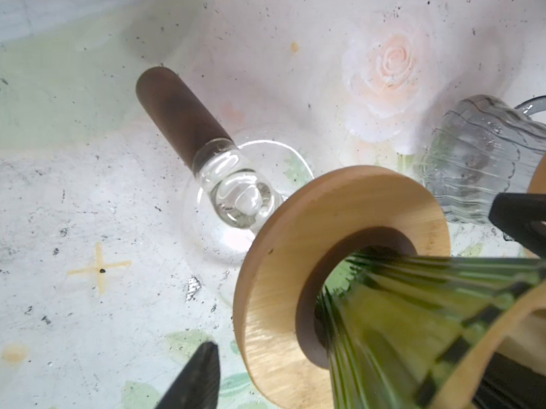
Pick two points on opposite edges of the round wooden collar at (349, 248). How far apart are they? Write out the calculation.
Actual size ~ 9.1 cm
Edge pixels: (251, 378), (405, 176)
Size in the image = sqrt((405 - 251)**2 + (378 - 176)**2) = 254 px
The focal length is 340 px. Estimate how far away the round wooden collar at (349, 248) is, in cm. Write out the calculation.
Depth = focal length * actual size / size in the image = 340 * 9.1 / 254 = 12.2 cm
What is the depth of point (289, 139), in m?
0.245
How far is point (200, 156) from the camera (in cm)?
12.7
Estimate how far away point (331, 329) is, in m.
0.136
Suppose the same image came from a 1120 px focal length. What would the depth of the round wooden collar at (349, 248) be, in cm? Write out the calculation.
Depth = focal length * actual size / size in the image = 1120 * 9.1 / 254 = 40.1 cm
